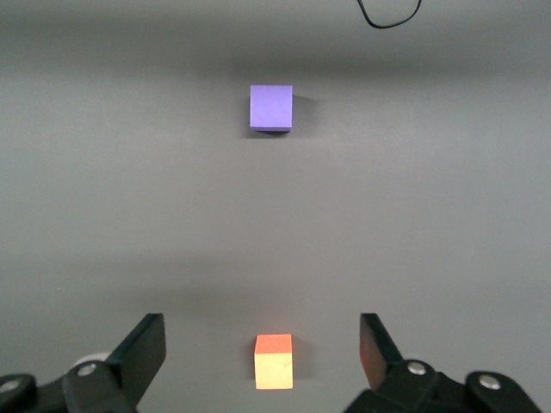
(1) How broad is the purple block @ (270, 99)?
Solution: 0.060 m
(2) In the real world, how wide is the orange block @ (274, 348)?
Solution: 0.059 m
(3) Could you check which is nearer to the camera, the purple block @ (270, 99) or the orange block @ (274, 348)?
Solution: the purple block
